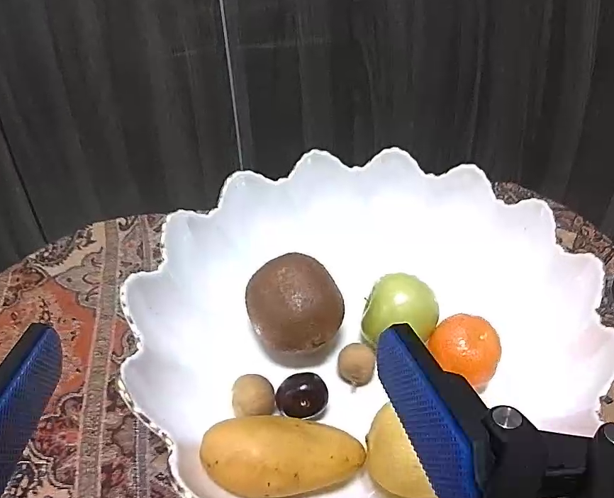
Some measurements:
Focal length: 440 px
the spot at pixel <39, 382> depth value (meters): 0.085
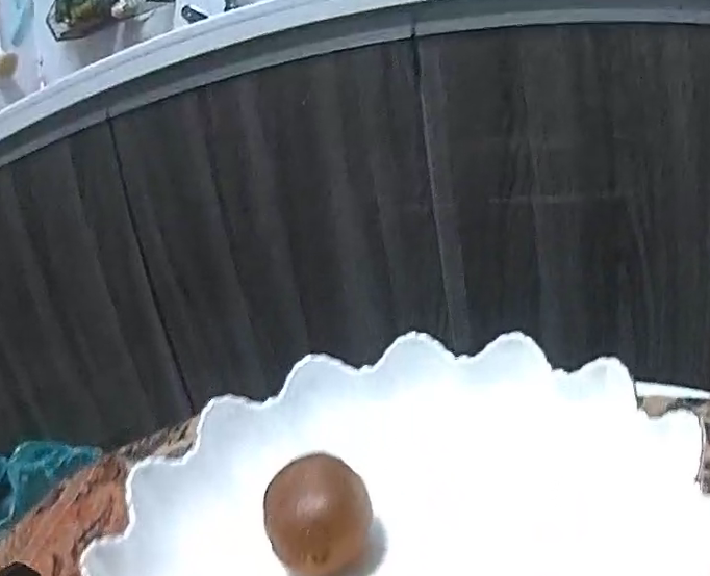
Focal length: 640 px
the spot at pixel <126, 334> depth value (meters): 0.899
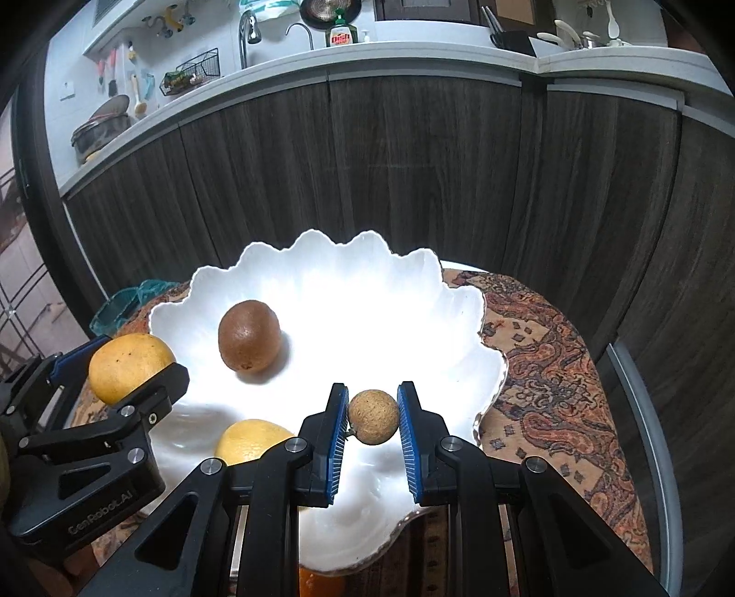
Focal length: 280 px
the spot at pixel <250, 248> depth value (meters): 0.269
